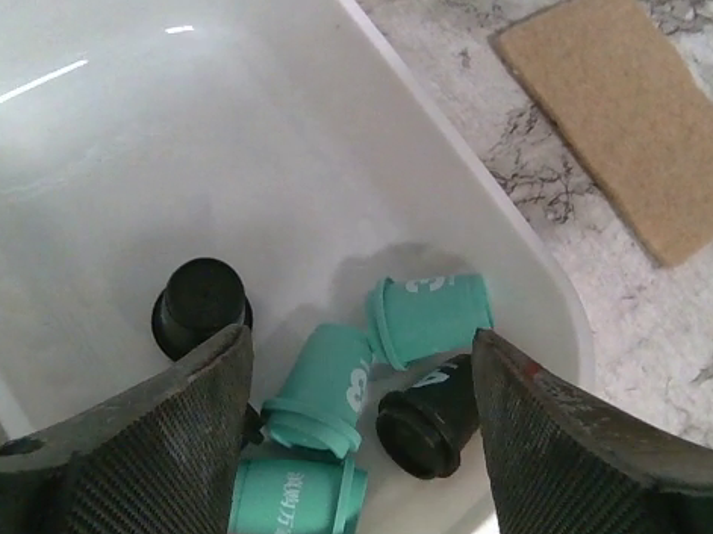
[request] camera to the spot at pixel (588,244) distance pls
A rough figure will do.
[reply] It's roughly 286 millimetres from the lens.
[request] Given the spot at pixel (694,182) and the spot at pixel (3,43), return the one closer to the camera.
[reply] Going with the spot at pixel (3,43).
[request] In this picture, how far from the camera is the spot at pixel (681,114)? A rough figure will do.
[reply] 315 millimetres, roughly.
[request] What's the camera's distance to the spot at pixel (41,176)? A rough figure will do.
[reply] Roughly 234 millimetres from the viewpoint.
[request] dist the spot at pixel (694,182) to the spot at pixel (588,244)? A rough figure will do.
[reply] Straight line: 74 millimetres.
[request] How far is the spot at pixel (712,300) from where the picture was taken? A rough figure will do.
[reply] The camera is 293 millimetres from the spot at pixel (712,300).
